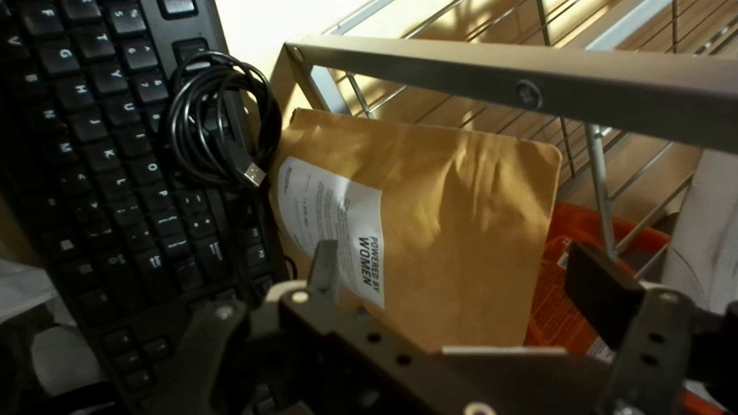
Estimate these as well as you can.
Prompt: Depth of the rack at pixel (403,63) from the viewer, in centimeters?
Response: roughly 18.0cm

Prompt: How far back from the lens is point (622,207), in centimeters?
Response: roughly 53.7cm

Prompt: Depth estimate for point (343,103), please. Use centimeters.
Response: roughly 33.4cm

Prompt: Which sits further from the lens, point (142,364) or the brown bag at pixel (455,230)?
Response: point (142,364)

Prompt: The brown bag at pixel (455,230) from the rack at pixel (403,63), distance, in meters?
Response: roughly 0.076m

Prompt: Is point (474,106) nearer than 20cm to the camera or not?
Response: no

